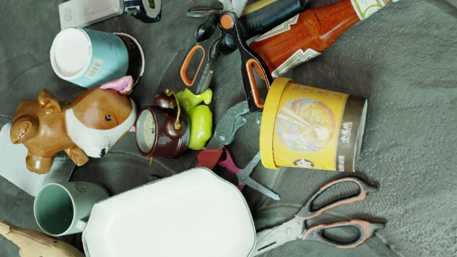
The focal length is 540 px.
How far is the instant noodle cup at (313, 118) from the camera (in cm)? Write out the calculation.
Edges: (260, 124), (365, 124)
Physical size ≈ 13.3 cm
Size in pixels = 365 - 260 = 105 px
Distance = focal length · physical size / size in pixels = 540 · 13.3 / 105 = 68.4 cm
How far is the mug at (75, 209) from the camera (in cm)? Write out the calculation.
Edges: (35, 196), (109, 196)
Physical size ≈ 11.9 cm
Size in pixels = 109 - 35 = 74 px
Distance = focal length · physical size / size in pixels = 540 · 11.9 / 74 = 86.8 cm
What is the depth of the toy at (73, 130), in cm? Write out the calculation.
Edges: (9, 136), (135, 117)
Physical size ≈ 19.4 cm
Size in pixels = √((135 - 9)² + (136 - 117)²) = 127 px
Distance = focal length · physical size / size in pixels = 540 · 19.4 / 127 = 82.5 cm
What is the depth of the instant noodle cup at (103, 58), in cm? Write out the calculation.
Edges: (50, 53), (144, 66)
Physical size ≈ 14.9 cm
Size in pixels = √((144 - 50)² + (66 - 53)²) = 95 px
Distance = focal length · physical size / size in pixels = 540 · 14.9 / 95 = 84.7 cm
